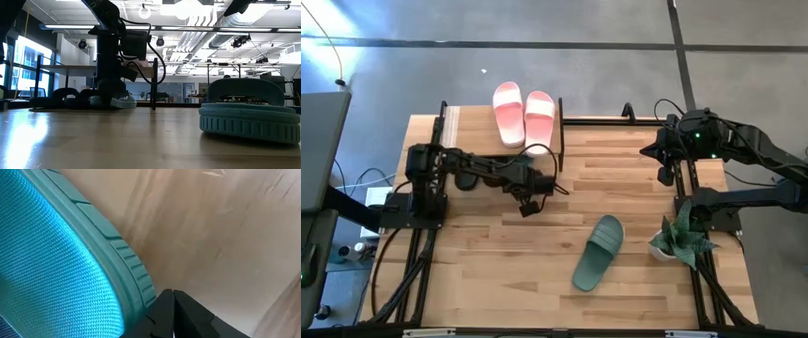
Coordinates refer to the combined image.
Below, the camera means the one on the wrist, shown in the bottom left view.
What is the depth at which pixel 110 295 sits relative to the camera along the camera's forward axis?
9.6 cm

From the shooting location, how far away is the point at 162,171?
10.2cm

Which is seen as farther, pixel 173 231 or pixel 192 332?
pixel 173 231

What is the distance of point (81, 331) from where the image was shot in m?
0.113

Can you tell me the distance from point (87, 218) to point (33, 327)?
0.262 ft

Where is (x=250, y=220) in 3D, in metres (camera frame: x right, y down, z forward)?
(0.046, -0.015, 0.093)

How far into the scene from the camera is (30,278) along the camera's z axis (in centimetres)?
12.1

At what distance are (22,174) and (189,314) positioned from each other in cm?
10.0

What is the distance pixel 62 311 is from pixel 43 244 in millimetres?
39

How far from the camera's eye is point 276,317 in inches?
3.90

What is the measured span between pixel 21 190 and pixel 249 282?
12.2 centimetres

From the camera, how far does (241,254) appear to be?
9.8cm

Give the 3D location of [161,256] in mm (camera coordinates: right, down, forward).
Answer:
(6, 1, 112)

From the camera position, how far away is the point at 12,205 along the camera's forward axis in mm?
110

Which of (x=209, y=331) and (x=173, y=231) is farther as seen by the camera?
(x=173, y=231)

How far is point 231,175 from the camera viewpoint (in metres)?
0.092

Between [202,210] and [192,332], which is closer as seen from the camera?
[192,332]
